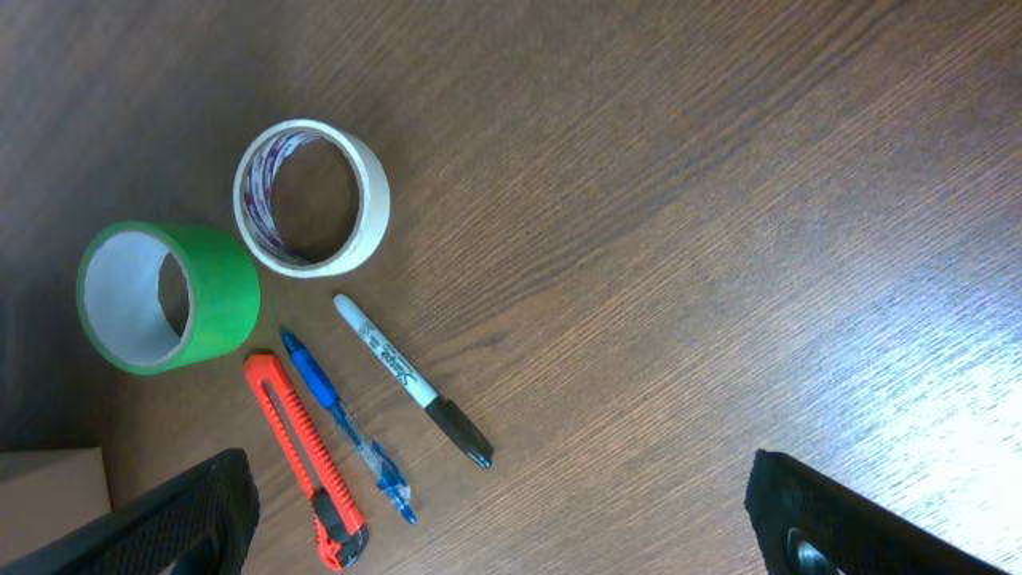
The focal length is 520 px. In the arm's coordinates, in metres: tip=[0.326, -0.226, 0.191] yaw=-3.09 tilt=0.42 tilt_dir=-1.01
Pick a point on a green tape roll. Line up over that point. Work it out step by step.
Green tape roll: pixel (133, 336)
Where the gripper would land: (586, 327)
Offset right in the picture ≈ -0.280 m
Offset up in the picture ≈ -0.012 m
Picture right, in the arm's axes = (cos(yaw), sin(yaw)) = (cos(-3.09), sin(-3.09)) = (-0.999, -0.052)
Picture up, in the arm's axes = (-sin(yaw), cos(yaw)) = (0.052, -0.999)
Move = offset right × picture right + offset up × picture up = -0.280 × (-0.999, -0.052) + (-0.012) × (0.052, -0.999) = (0.279, 0.027) m
New position = tip + move = (0.326, -0.226) + (0.279, 0.027) = (0.605, -0.199) m
Length of the move = √(0.279² + 0.027²) = 0.280 m
Lined up before the move (within 0.02 m)? 0.280 ≥ 0.02, so no
